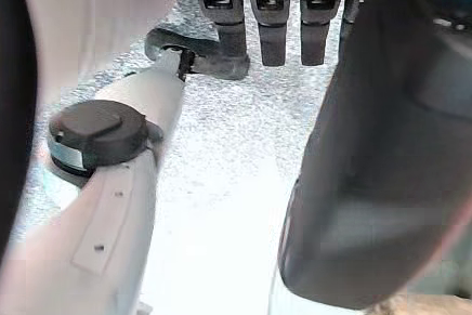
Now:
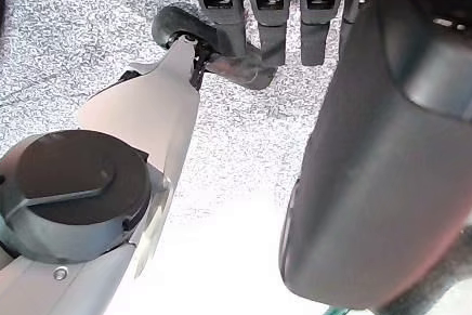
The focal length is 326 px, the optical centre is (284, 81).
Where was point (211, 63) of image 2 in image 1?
[196, 65]
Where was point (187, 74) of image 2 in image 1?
[174, 72]
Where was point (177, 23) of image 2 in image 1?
[162, 40]
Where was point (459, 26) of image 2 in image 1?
on the gripper
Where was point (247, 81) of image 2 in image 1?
[229, 73]
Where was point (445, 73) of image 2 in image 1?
on the gripper
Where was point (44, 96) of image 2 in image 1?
hidden
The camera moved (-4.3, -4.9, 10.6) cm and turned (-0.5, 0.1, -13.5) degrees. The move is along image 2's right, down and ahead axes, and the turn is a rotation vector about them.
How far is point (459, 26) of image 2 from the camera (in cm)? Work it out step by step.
In image 1: it moves with the camera, so can't triangulate
Depth ≈ 4.6 cm
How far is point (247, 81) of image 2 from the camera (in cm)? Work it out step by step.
In image 1: (229, 73)
Lens distortion: small
Corrected for the turn = (229, 73) rotated by (0.5, -0.1, 13.5) degrees = (232, 57)
Shift in y = 57 − 81 = -24 px
Pixels from centre = 57 − 81 = -24 px
Depth = (focal length × move down − pixels from centre × move ahead) ÷ shift = (326 × (-4.9) − (-24) × 10.6) ÷ (-24) = (-1597.4 − (-254.4)) ÷ (-24) = -1343 ÷ (-24) = 56.0 cm
